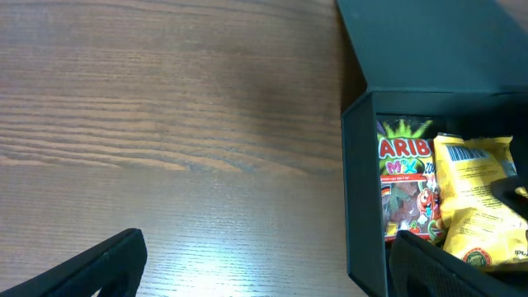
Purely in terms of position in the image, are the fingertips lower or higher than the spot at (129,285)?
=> The fingertips are higher in the image.
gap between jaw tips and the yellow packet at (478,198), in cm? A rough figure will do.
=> Close to 27 cm.
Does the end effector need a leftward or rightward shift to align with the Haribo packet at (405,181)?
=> Right, as far as I can tell.
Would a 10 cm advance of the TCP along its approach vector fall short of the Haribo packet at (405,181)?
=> yes
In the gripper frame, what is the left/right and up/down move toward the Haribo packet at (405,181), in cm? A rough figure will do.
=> Aligning the claw with the Haribo packet at (405,181) in the gripper's frame takes 15 cm to the right and 8 cm down.
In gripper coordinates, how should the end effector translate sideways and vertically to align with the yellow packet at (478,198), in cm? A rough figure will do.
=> It's 21 cm to the right and 9 cm down in the gripper's frame.
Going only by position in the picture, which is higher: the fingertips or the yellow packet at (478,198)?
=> In the picture, the yellow packet at (478,198) appears higher than the fingertips.
